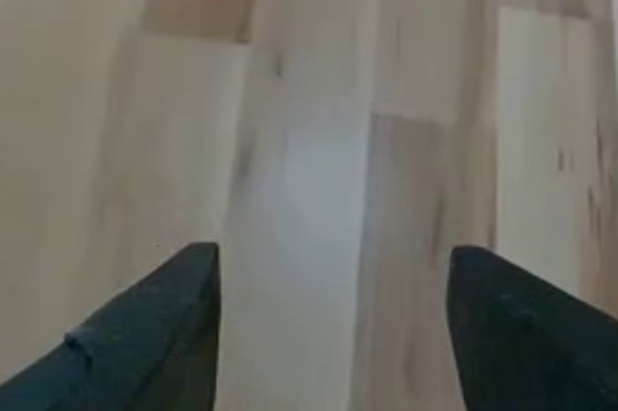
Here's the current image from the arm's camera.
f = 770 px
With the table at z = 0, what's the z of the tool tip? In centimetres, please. ~12.7 centimeters.
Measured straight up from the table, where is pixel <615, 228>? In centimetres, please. ~0.0 centimeters.
